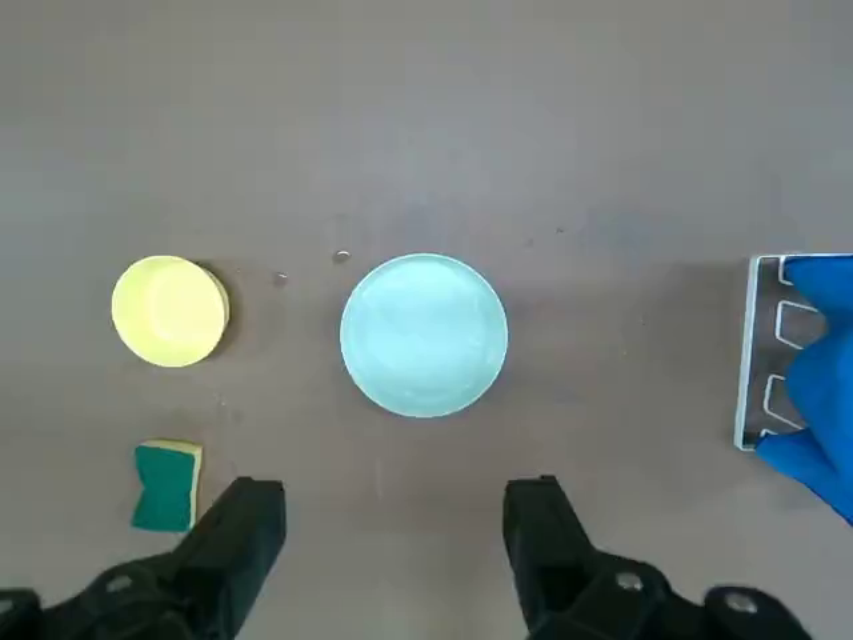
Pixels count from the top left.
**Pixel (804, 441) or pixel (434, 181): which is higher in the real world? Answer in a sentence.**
It's pixel (804, 441).

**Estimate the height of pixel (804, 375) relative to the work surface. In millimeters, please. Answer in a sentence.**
Its height is 98 millimetres.

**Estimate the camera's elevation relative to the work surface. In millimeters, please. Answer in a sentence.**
The camera is at 575 millimetres.

